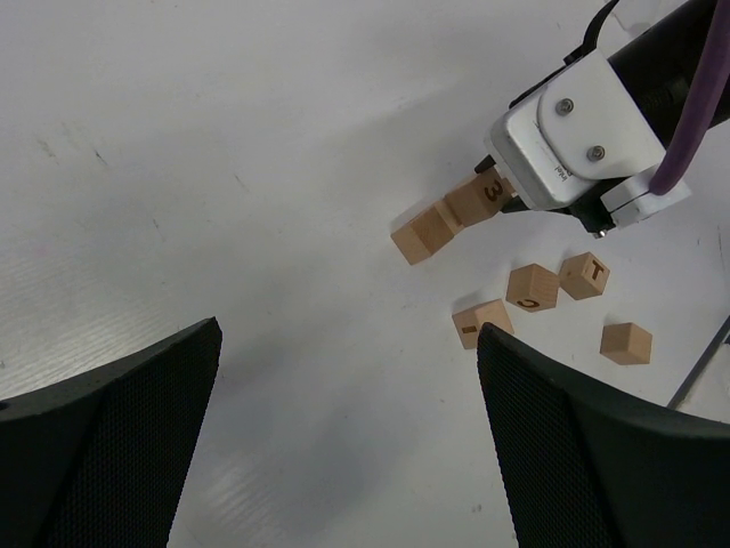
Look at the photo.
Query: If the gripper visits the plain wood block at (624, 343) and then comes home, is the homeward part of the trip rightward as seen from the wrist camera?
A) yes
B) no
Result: B) no
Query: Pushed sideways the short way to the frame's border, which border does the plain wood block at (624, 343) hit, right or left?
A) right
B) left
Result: A) right
